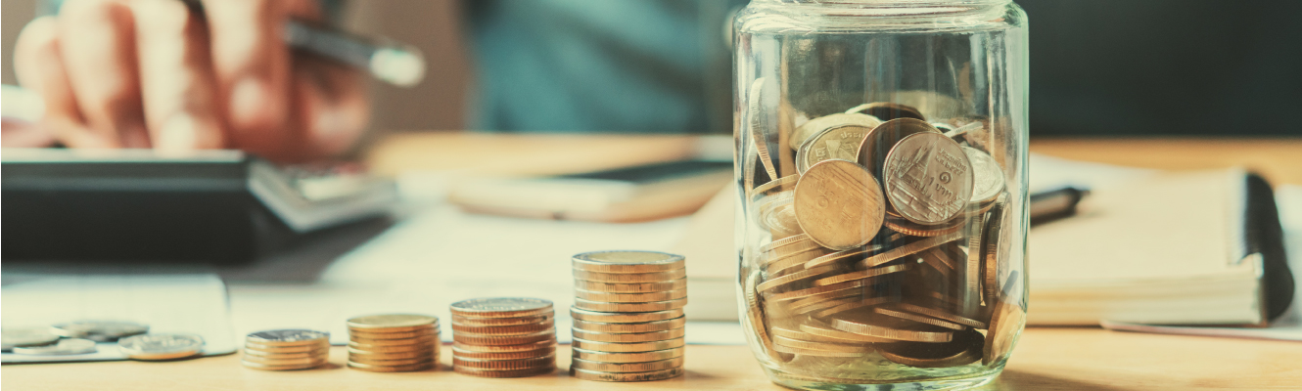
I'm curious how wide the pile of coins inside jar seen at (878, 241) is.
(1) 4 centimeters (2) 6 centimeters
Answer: (2) 6 centimeters
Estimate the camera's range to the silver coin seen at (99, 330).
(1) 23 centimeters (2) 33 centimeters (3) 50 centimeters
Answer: (2) 33 centimeters
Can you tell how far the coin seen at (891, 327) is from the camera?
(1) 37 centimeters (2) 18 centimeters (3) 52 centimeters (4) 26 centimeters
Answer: (4) 26 centimeters
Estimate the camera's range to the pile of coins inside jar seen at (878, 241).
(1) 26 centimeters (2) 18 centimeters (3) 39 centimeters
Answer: (1) 26 centimeters
